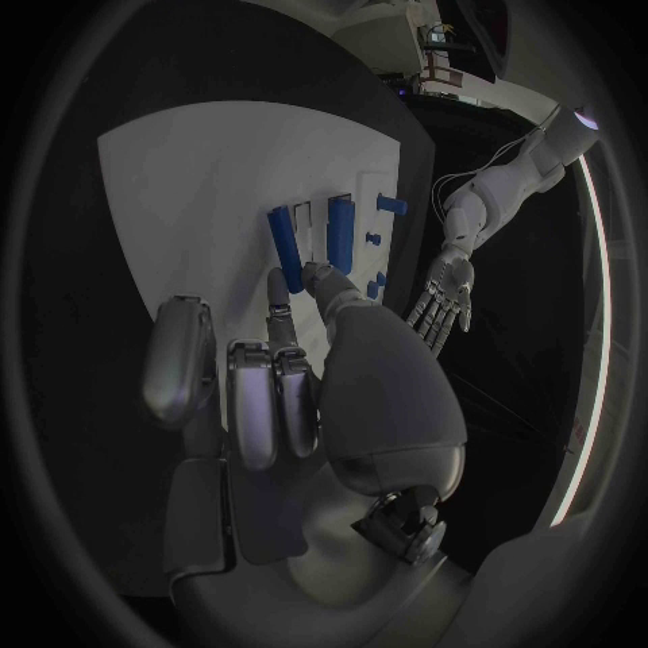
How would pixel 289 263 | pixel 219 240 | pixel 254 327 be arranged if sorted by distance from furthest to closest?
pixel 254 327, pixel 289 263, pixel 219 240

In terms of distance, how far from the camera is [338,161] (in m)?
0.166

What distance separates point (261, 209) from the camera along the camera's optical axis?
12.7cm

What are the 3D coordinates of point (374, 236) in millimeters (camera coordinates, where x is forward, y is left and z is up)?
(236, -77, 97)

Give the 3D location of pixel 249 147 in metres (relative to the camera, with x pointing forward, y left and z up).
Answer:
(0.100, 0.050, 0.100)

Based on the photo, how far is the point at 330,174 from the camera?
0.165 metres

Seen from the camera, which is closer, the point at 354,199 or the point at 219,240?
the point at 219,240

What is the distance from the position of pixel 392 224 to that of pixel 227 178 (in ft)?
1.042

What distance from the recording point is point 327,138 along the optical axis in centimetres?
14.5

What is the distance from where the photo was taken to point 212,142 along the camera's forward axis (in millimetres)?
81

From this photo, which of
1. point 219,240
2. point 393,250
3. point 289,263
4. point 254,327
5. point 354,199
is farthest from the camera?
point 393,250

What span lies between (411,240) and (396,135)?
0.295 metres

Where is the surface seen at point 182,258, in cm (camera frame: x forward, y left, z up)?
(9.4, 8.8, 3.3)

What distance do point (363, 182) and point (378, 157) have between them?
0.209 feet

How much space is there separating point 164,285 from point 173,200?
0.043 m

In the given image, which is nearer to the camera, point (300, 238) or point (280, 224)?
point (280, 224)

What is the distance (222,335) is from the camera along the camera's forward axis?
5.31 inches

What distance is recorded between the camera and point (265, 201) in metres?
0.126

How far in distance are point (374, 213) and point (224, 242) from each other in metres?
0.217

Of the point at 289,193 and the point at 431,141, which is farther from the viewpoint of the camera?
the point at 431,141

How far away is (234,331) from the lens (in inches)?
5.64

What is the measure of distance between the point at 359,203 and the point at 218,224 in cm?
17.4

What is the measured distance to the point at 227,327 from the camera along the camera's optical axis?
0.137 metres
